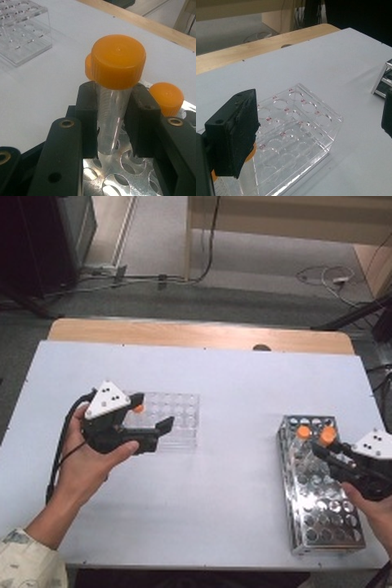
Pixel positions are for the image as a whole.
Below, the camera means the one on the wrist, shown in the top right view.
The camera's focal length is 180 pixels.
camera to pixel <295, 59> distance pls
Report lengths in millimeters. Somewhere near 416 millimeters.
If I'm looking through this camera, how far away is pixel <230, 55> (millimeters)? Looks like 443 millimeters.
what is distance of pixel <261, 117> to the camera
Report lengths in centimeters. 19.3 centimeters or so.
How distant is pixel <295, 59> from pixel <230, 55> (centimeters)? Looks like 16.1 centimeters.
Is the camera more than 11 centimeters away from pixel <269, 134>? yes
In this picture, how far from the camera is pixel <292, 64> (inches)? Pixel <292, 64> sits about 15.8 inches away.
